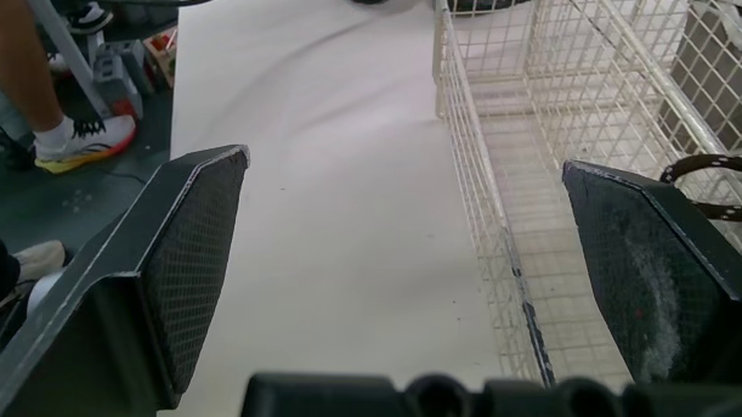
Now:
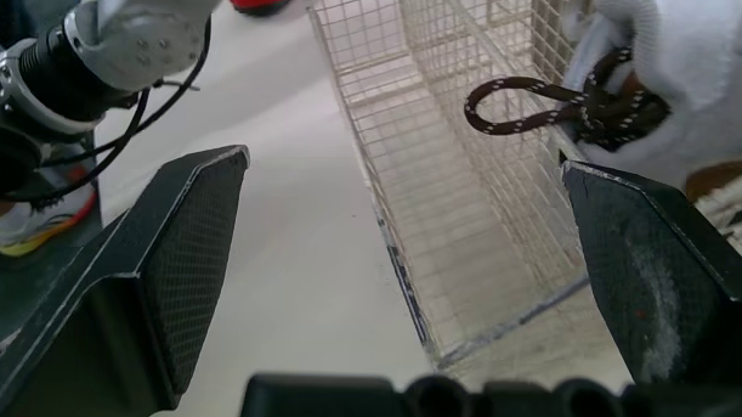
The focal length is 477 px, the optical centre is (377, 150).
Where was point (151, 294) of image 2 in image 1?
on the gripper
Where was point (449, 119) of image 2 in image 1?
[557, 159]
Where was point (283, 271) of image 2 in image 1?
[353, 284]
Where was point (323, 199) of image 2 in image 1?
[407, 216]
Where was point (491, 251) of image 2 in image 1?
[588, 322]
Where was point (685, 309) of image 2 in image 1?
on the gripper
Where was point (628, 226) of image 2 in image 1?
on the gripper
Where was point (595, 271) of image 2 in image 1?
on the gripper
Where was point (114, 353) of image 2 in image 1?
on the gripper
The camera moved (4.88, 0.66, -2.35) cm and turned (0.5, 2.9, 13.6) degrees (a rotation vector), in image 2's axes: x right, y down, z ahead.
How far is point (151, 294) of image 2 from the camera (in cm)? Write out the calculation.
Same point in image 1: it moves with the camera, so can't triangulate
Depth by eye ≈ 6.0 cm
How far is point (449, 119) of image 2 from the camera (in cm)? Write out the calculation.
Same point in image 1: (557, 159)
Lens distortion: small
With the camera's turn undone = (557, 159) rotated by (-0.5, -2.9, -13.6) degrees = (528, 124)
Disparity in x = 528 - 449 = 79 px
Pixels from centre = 528 - 377 = 151 px
Depth = (focal length * move right - pixels from centre * move ahead) / disparity = (477 * 4.88 - 151 * (-2.35)) / 79 = (2327.76 - (-354.85)) / 79 = 2682.61 / 79 = 34.0 cm
